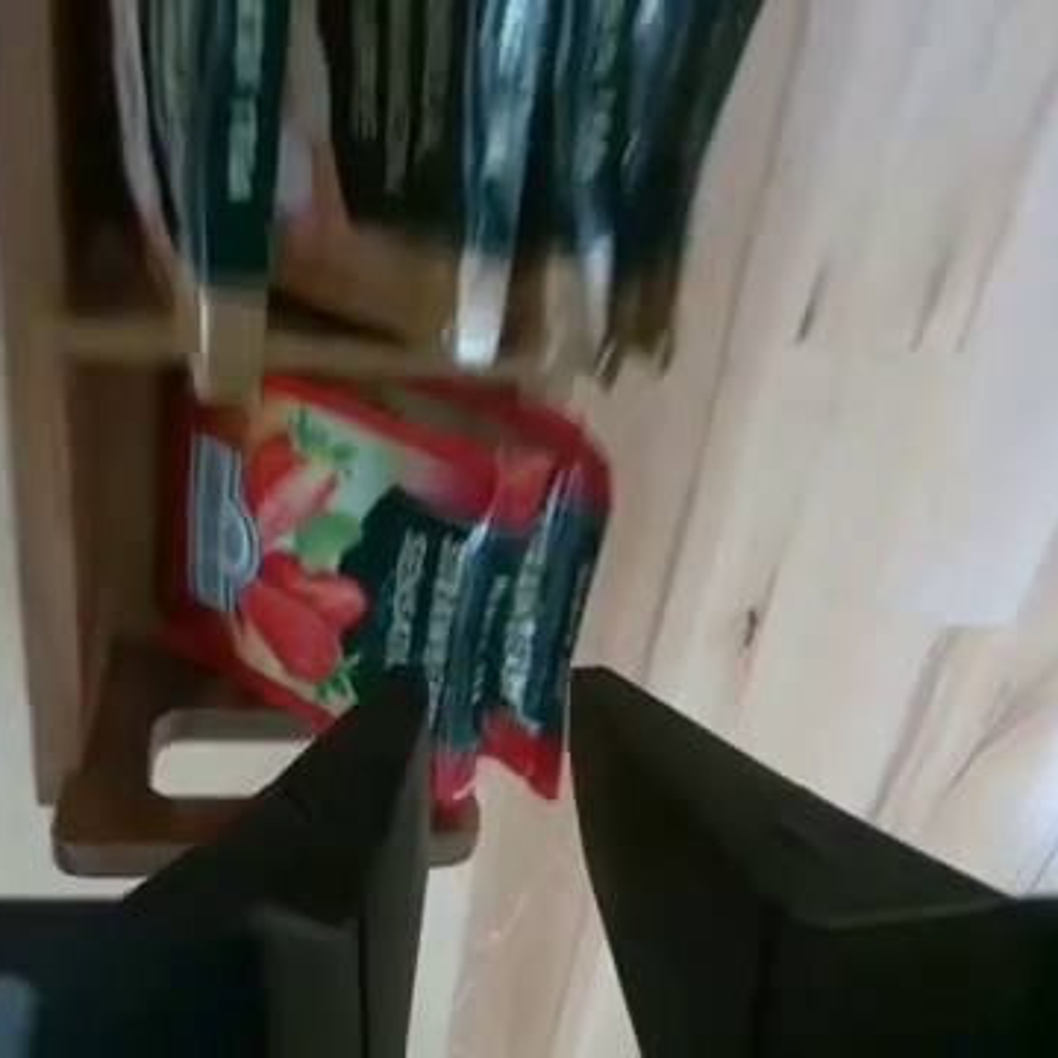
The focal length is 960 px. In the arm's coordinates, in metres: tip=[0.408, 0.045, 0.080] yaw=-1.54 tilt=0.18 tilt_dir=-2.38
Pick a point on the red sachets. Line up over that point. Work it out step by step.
Red sachets: pixel (345, 559)
Where the gripper would land: (456, 558)
Gap right in the image ≈ -0.015 m
Gap up in the image ≈ -0.006 m
Image right, in the arm's axes = (cos(yaw), sin(yaw)) = (cos(-1.54), sin(-1.54)) = (0.031, -1.000)
Image up, in the arm's axes = (-sin(yaw), cos(yaw)) = (1.000, 0.031)
Move = gap right × image right + gap up × image up = -0.015 × (0.031, -1.000) + (-0.006) × (1.000, 0.031) = (-0.006, 0.015) m
Goal = tip + move = (0.408, 0.045) + (-0.006, 0.015) = (0.402, 0.060) m
Length of the move = √((-0.006)² + 0.015²) = 0.016 m
Lined up before moving (within 0.02 m)? 0.016 < 0.02, so yes
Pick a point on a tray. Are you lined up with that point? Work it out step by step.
Tray: pixel (101, 809)
Where the gripper would land: (456, 558)
Gap right in the image ≈ -0.056 m
Gap up in the image ≈ -0.042 m
Image right, in the arm's axes = (cos(yaw), sin(yaw)) = (cos(-1.54), sin(-1.54)) = (0.031, -1.000)
Image up, in the arm's axes = (-sin(yaw), cos(yaw)) = (1.000, 0.031)
Move = gap right × image right + gap up × image up = -0.056 × (0.031, -1.000) + (-0.042) × (1.000, 0.031) = (-0.044, 0.055) m
Goal = tip + move = (0.408, 0.045) + (-0.044, 0.055) = (0.364, 0.100) m
Length of the move = √((-0.044)² + 0.055²) = 0.070 m
Lined up (within 0.02 m)? 0.070 ≥ 0.02, so no
